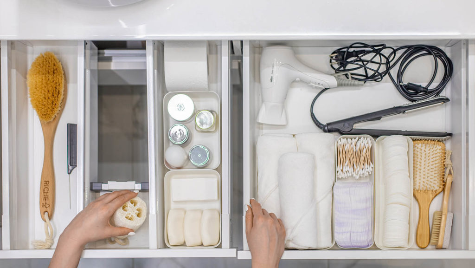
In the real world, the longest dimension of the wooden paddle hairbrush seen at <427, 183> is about 221 mm.
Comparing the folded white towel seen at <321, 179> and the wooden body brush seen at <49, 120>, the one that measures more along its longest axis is the wooden body brush.
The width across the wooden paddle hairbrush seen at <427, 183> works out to 61 mm.
